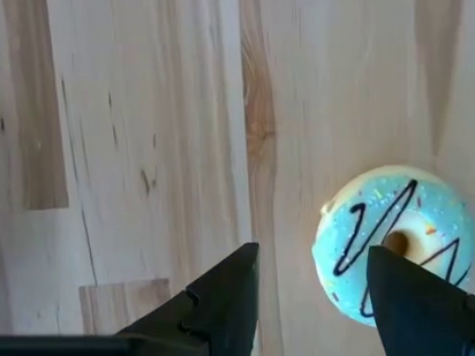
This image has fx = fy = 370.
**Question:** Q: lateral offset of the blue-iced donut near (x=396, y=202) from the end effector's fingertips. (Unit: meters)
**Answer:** Right: 0.042 m

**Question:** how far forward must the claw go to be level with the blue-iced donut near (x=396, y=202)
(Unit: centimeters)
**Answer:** 7.4 cm

